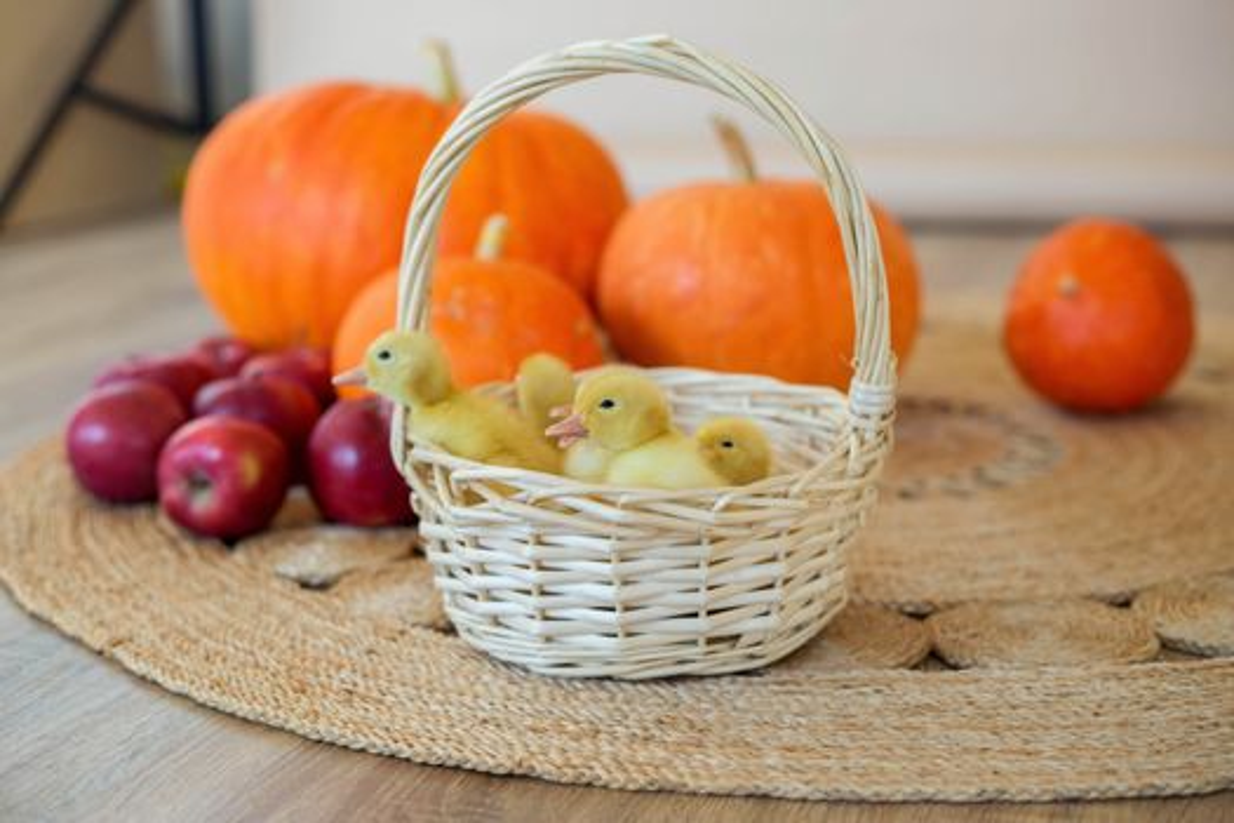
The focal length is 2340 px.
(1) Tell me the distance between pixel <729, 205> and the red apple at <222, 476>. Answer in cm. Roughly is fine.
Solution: I'd say 40 centimeters.
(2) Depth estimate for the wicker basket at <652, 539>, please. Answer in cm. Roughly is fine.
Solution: 112 centimeters, roughly.
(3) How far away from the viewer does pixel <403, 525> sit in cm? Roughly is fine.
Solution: The camera is 139 centimeters from pixel <403, 525>.
